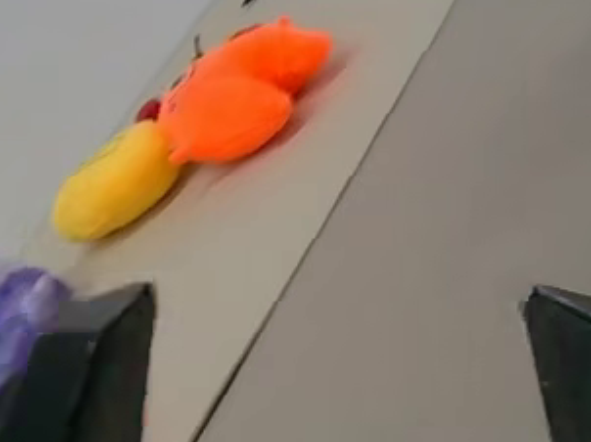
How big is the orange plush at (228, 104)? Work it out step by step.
Real size ≈ 10.6 cm
Opposite edges: (173, 161), (304, 29)
Size in the image = √((304 − 173)² + (161 − 29)²) = 186 px
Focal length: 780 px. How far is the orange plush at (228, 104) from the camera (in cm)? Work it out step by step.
Distance from the camera = focal length × real size ÷ size in the image = 780 × 10.6 ÷ 186 = 44.5 cm
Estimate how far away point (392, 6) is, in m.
0.436
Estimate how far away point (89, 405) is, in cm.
7.1
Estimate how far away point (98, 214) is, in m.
0.479
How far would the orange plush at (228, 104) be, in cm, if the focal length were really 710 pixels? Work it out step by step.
Distance from the camera = focal length × real size ÷ size in the image = 710 × 10.6 ÷ 186 = 40.5 cm
